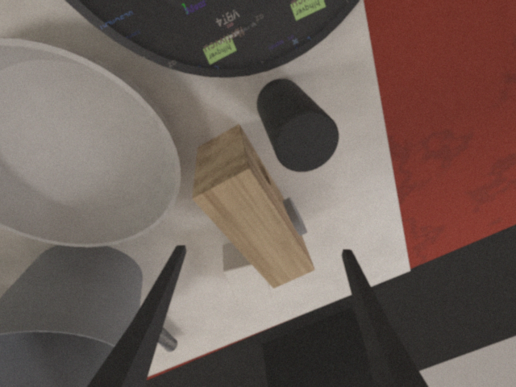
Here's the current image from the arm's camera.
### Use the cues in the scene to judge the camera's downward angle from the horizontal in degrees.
54 deg

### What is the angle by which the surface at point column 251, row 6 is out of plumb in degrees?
90 deg

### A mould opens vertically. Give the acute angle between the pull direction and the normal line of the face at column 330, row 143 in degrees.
0 deg

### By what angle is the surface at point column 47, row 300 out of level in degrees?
84 deg

